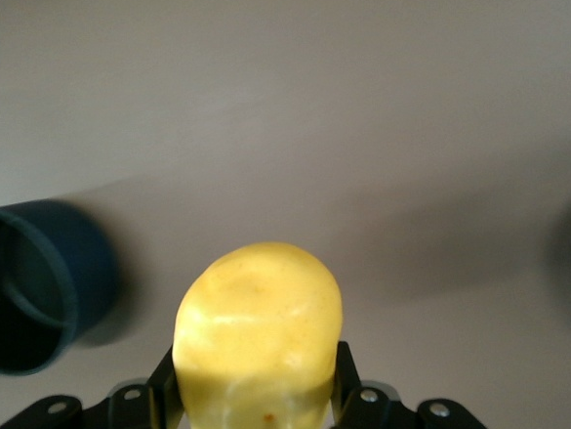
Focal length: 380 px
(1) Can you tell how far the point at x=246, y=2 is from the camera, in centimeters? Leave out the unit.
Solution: 35
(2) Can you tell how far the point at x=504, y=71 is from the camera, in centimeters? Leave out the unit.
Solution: 32
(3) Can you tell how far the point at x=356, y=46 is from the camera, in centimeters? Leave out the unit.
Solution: 34
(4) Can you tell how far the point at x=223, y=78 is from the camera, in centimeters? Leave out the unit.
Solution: 37
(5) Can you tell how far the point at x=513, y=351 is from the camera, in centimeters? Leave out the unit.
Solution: 36
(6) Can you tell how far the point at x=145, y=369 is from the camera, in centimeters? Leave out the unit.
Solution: 45
